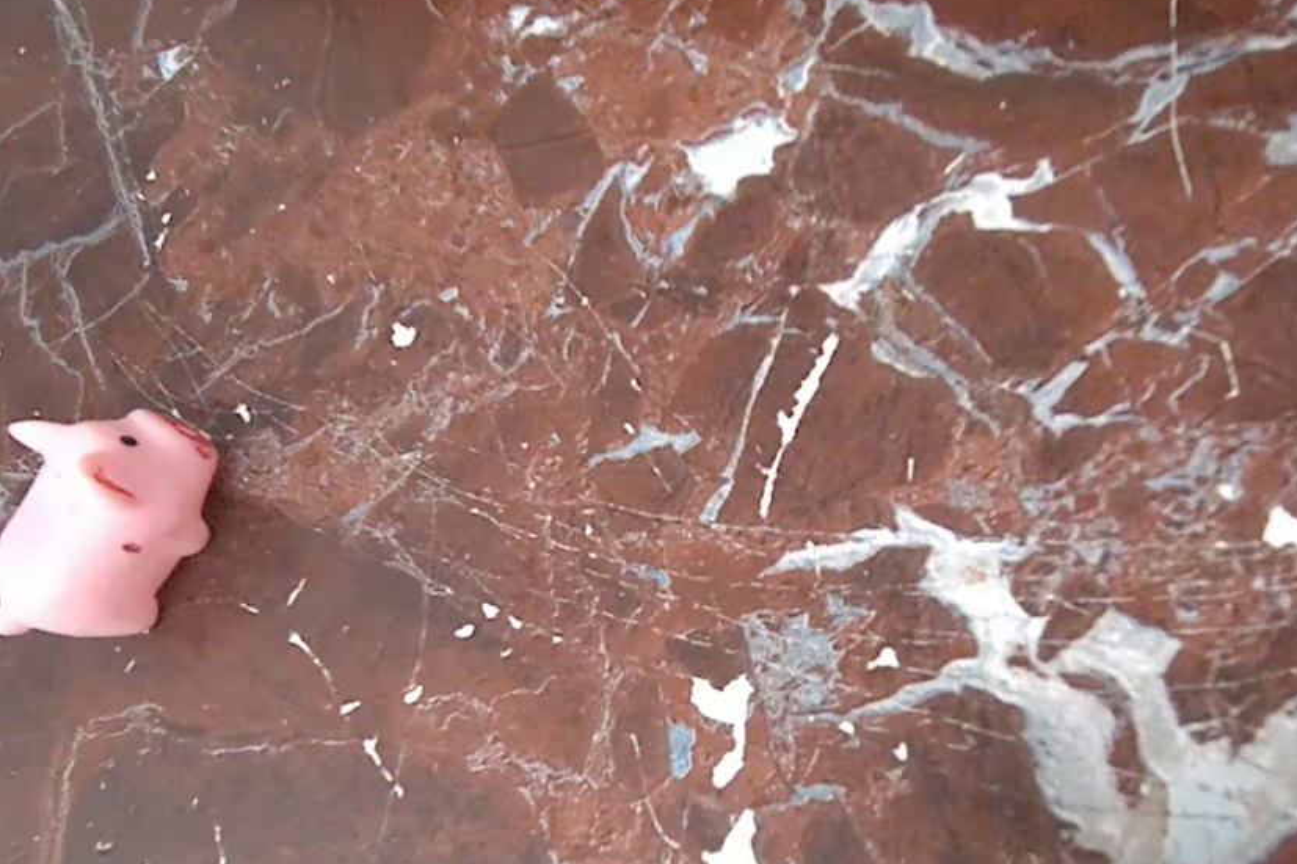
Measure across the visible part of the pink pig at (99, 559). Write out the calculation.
Physical size ≈ 4.1 cm
Edge pixels: (91, 636), (114, 421)
Size in the image = √((114 - 91)² + (636 - 421)²) = 216 px
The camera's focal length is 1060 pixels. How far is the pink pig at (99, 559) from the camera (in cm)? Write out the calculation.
Depth = focal length · physical size / size in the image = 1060 · 4.1 / 216 = 20.1 cm
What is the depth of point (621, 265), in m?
0.208
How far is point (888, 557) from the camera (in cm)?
17.3
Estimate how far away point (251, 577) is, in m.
0.220
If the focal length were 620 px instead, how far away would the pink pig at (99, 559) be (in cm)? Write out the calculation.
Depth = focal length · physical size / size in the image = 620 · 4.1 / 216 = 11.8 cm
